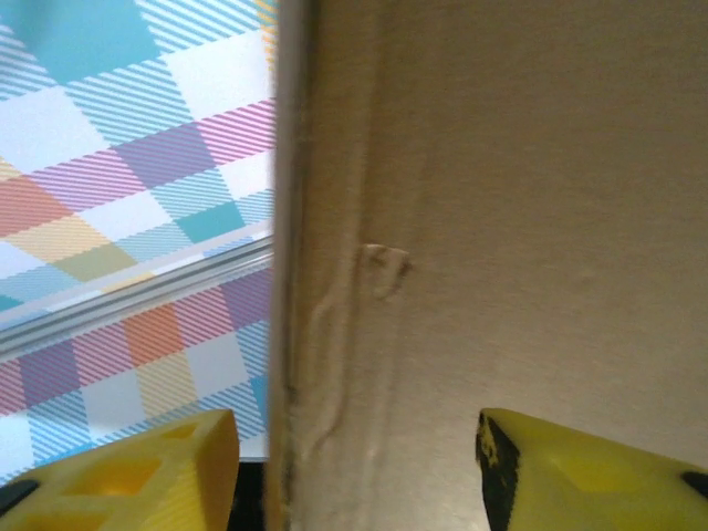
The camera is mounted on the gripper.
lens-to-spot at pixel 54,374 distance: 713 mm.
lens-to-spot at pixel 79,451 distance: 676 mm.
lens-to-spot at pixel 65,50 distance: 334 mm.
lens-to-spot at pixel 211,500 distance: 80 mm.
